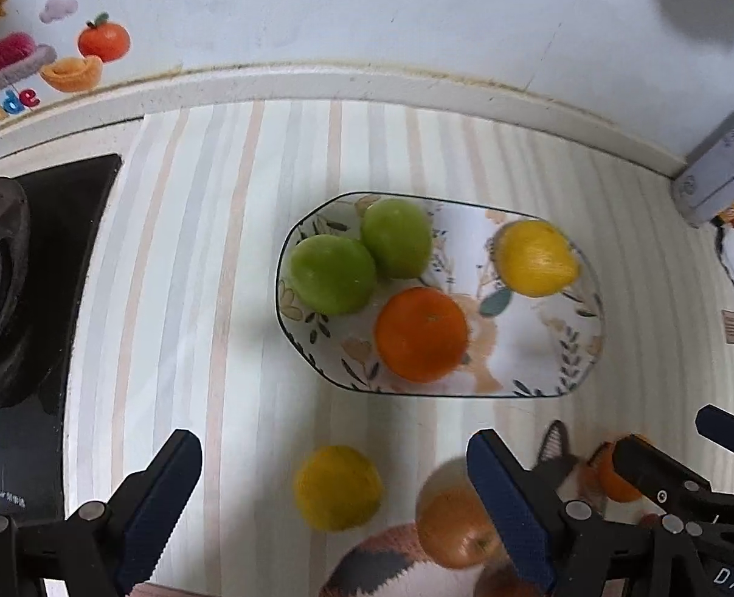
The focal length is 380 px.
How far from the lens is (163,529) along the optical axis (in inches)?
2.86

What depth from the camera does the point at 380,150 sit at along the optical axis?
0.347m

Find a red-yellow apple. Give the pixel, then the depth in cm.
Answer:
[453, 523], 20.0 cm

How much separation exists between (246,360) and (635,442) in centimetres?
25.6

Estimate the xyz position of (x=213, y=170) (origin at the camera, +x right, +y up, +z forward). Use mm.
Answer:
(-144, 125, 321)

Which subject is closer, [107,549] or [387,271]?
[107,549]

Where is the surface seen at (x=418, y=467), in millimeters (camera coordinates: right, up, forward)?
(40, -126, 258)

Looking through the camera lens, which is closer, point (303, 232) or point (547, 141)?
point (303, 232)

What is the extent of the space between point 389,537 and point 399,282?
199mm

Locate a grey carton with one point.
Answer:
[731, 164]

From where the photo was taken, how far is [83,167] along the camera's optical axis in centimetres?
30.9

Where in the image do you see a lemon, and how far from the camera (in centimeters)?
[536, 258], 25.8 centimeters

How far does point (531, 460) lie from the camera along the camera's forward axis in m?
0.269

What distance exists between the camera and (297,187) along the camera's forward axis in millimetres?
323

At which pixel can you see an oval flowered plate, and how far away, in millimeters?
(531,353), 289 millimeters

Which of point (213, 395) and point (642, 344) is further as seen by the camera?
point (642, 344)

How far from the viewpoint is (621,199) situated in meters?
0.376

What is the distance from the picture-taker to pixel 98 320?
263 millimetres

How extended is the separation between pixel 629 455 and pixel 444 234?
229 mm

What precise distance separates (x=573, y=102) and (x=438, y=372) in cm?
36.7

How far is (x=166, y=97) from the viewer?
12.73 inches
